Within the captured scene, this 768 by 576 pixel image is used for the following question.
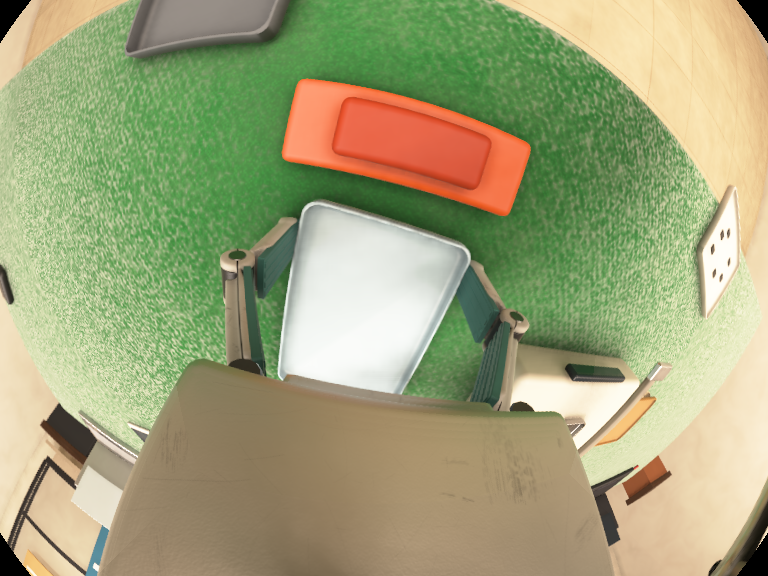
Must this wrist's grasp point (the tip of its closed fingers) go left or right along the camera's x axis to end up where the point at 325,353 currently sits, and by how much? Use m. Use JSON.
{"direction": "left", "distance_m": 0.046}

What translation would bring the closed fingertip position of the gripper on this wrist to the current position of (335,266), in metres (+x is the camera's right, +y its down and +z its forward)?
(-0.031, 0.002, 0.010)

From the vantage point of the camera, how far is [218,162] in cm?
14.7

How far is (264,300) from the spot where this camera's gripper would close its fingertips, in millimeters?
97

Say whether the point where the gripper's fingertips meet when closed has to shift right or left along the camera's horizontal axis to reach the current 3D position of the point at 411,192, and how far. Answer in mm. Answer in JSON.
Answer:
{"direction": "right", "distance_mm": 19}

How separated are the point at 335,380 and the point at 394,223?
15.1cm

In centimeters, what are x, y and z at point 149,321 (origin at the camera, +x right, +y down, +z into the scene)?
(-24.2, 3.5, 20.9)

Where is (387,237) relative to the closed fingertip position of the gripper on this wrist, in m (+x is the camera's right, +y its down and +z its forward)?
(0.004, -0.016, 0.001)

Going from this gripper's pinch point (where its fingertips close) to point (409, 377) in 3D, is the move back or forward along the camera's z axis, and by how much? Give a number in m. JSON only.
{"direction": "forward", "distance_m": 0.048}

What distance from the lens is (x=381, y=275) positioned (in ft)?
0.609

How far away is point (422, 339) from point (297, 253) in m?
0.114

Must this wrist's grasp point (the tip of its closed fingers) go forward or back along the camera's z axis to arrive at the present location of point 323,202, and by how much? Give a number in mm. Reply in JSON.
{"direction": "back", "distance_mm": 19}

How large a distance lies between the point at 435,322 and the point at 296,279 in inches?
4.11

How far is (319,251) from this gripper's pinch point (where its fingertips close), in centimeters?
4.2

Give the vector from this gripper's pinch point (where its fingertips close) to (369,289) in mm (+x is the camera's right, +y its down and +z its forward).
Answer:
(-8, 18, 19)

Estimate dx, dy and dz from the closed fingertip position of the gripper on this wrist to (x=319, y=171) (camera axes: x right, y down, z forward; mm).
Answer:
(-38, -55, -17)

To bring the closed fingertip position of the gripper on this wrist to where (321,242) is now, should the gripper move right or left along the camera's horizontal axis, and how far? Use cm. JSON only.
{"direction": "left", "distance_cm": 3.9}

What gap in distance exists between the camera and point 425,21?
0.108 metres

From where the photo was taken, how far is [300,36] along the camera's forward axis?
11.1 cm

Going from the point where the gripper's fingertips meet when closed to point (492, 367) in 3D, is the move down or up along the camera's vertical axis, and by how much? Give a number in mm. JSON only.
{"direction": "down", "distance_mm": 48}
